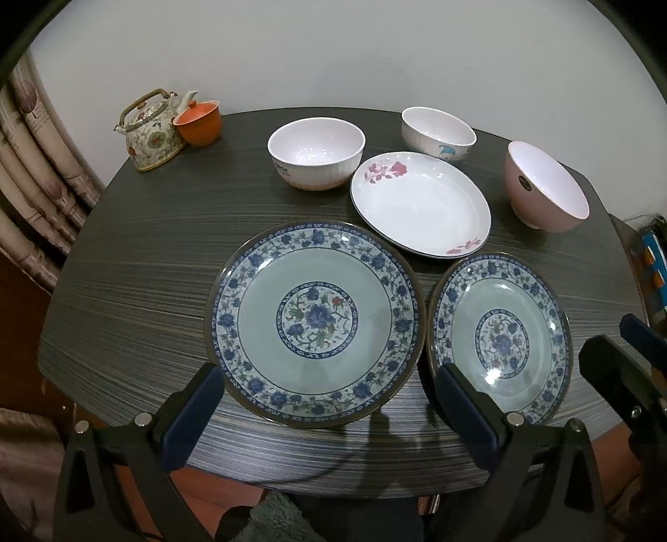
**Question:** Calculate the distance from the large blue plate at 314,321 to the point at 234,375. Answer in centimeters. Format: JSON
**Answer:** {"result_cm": 8.5}

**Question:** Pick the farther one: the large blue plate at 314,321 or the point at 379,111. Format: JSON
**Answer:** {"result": "point at 379,111"}

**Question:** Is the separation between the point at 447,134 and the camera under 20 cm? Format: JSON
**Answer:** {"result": false}

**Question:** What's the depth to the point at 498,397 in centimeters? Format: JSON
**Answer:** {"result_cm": 19.2}

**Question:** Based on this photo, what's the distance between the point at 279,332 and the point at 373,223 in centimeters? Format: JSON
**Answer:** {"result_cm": 14.5}

